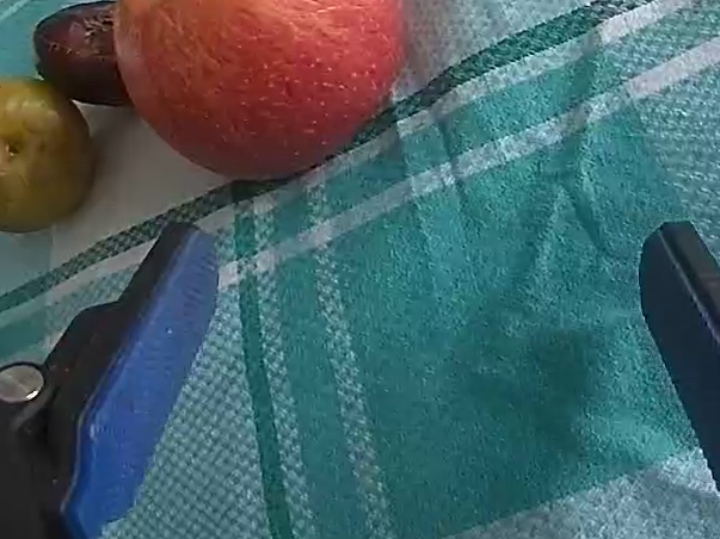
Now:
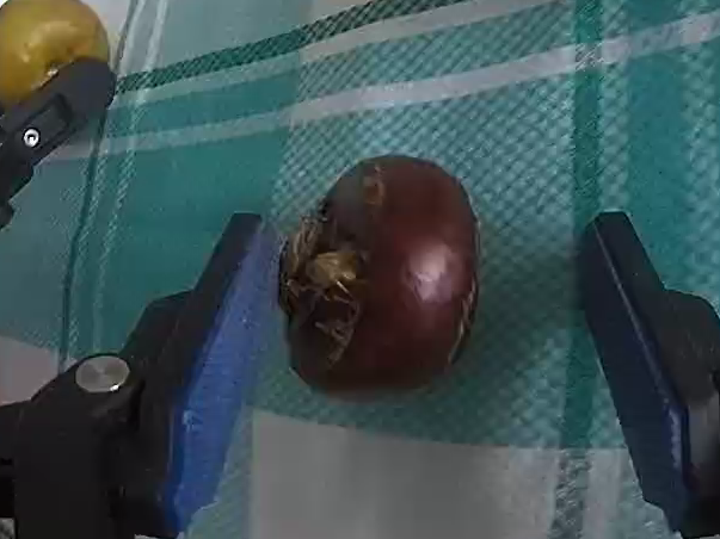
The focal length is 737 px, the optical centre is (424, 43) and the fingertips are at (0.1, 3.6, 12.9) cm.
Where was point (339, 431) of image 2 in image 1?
out of view
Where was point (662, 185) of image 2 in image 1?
[310, 356]
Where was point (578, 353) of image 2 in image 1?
[272, 498]
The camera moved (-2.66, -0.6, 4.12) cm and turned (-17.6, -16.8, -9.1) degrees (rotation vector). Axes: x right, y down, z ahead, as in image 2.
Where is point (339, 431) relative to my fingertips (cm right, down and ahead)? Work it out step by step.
Match in image 1: out of view, so can't triangulate
Estimated depth ≈ 13.8 cm
Right of the camera ≈ -1.8 cm
Down from the camera ≈ 8.1 cm
Offset = (right, down, depth) - fingertips = (-1.8, 8.1, 13.8) - (0.1, 3.6, 12.9) = (-1.9, 4.5, 0.9) cm
Between the fingers? no
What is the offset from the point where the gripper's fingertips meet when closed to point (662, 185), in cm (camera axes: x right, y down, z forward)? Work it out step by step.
Match in image 1: (310, 356)
Lens distortion: too large to triangulate
Estimated depth ≈ 12.2 cm
Right of the camera ≈ 4.1 cm
Down from the camera ≈ 2.5 cm
Offset = (right, down, depth) - fingertips = (4.1, 2.5, 12.2) - (0.1, 3.6, 12.9) = (4.0, -1.1, -0.7) cm
Between the fingers? maybe
